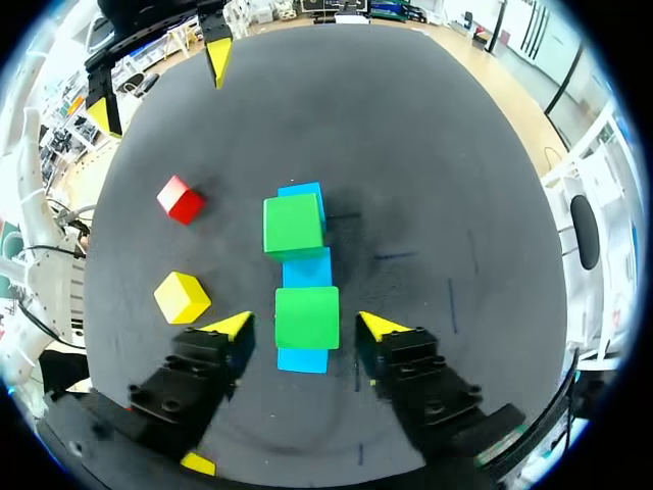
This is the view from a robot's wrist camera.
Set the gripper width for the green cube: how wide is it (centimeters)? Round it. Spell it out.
Three centimetres

